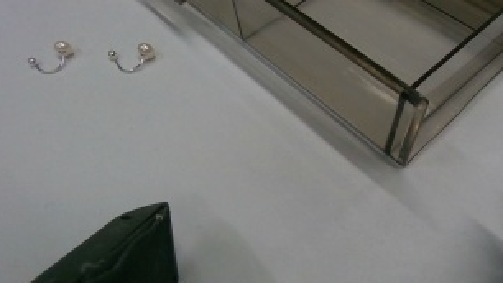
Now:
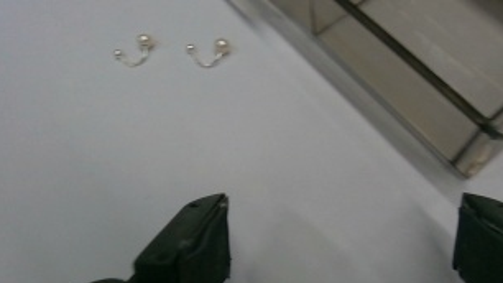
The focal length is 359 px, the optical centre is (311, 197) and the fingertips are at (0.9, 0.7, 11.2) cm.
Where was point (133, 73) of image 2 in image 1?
[50, 80]
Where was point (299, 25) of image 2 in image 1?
[228, 31]
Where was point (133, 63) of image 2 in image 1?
[50, 70]
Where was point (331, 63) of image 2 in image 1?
[259, 64]
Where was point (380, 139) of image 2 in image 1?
[311, 134]
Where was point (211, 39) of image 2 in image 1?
[135, 44]
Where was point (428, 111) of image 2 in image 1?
[357, 101]
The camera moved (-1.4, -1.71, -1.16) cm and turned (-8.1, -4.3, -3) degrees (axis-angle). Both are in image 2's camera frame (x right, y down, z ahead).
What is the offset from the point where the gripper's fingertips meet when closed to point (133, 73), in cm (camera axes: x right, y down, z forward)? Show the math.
Match in image 1: (50, 80)
Lens distortion: small
Without the rotation = (50, 80) rotated by (8.1, 4.3, 3) degrees = (83, 15)
Parallax in y = 15 - 73 = -58 px
Pixels from centre = 15 - 197 = -182 px
Depth = (focal length * move down - pixels from centre * move ahead) / parallax = (359 * (-1.71) - (-182) * (-1.16)) / (-58) = (-613.89 - 211.12) / (-58) = -825.01 / (-58) = 14.2 cm
Right of the camera = (x - centre x) * depth / focal length = (133 - 311) * 14.2 / 359 = -7.0 cm
Down from the camera = (y - centre y) * depth / focal length = (73 - 197) * 14.2 / 359 = -4.9 cm
From the fingertips = (right, down, depth) - fingertips = (-7.0, -4.9, 14.2) - (0.9, 0.7, 11.2) = (-7.9, -5.6, 3.0) cm
Between the fingers? no
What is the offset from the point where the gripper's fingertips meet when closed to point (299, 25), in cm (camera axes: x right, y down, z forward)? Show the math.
Match in image 1: (228, 31)
Lens distortion: small
Without the rotation = (228, 31) rotated by (8.1, 4.3, 3) degrees = (261, -36)
Parallax in y = -36 - 25 = -61 px
Pixels from centre = -36 - 197 = -233 px
Depth = (focal length * move down - pixels from centre * move ahead) / parallax = (359 * (-1.71) - (-233) * (-1.16)) / (-61) = (-613.89 - 270.28) / (-61) = -884.17 / (-61) = 14.5 cm
Right of the camera = (x - centre x) * depth / focal length = (299 - 311) * 14.5 / 359 = -0.5 cm
Down from the camera = (y - centre y) * depth / focal length = (25 - 197) * 14.5 / 359 = -6.9 cm
From the fingertips = (right, down, depth) - fingertips = (-0.5, -6.9, 14.5) - (0.9, 0.7, 11.2) = (-1.4, -7.6, 3.3) cm
Between the fingers? no
